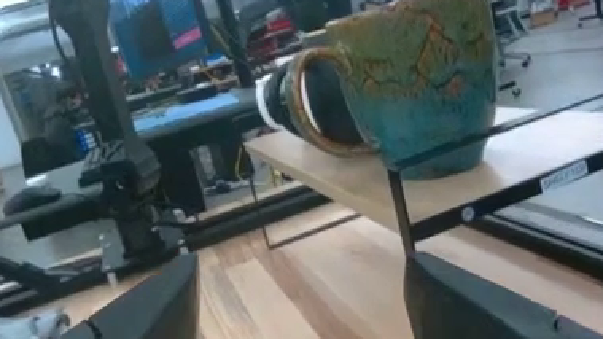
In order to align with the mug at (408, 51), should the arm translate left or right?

The mug at (408, 51)? right.

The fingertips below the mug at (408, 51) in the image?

Yes.

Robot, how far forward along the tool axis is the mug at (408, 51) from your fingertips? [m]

About 0.211 meters.

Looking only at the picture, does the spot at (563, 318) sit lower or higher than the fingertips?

The spot at (563, 318) is lower in the picture.

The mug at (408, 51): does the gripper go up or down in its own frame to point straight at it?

Move up.

